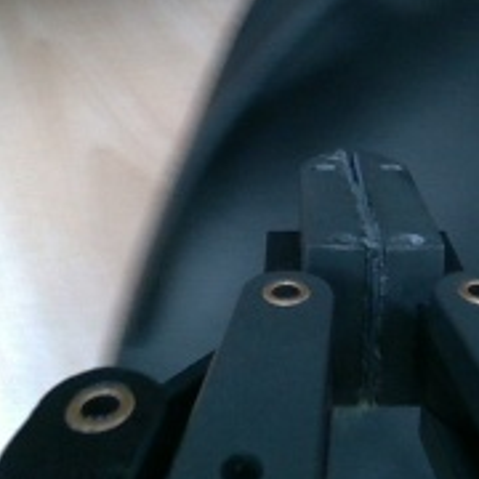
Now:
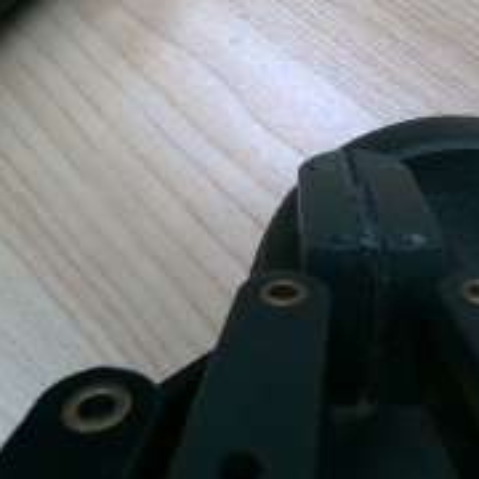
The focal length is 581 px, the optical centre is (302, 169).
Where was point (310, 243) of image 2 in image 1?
on the gripper
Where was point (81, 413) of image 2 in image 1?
on the gripper
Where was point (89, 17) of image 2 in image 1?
out of view
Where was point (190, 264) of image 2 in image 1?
out of view
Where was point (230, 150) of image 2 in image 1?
out of view
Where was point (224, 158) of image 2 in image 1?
out of view
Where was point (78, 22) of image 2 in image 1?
out of view
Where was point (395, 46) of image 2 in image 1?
out of view
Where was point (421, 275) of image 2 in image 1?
on the gripper
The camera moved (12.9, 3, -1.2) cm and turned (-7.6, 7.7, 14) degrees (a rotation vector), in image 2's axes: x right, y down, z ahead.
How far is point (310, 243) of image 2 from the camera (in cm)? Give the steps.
Same point in image 1: it moves with the camera, so can't triangulate
Depth: about 7.9 cm
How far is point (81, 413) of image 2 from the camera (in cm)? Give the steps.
Same point in image 1: it moves with the camera, so can't triangulate
Depth: about 5.7 cm
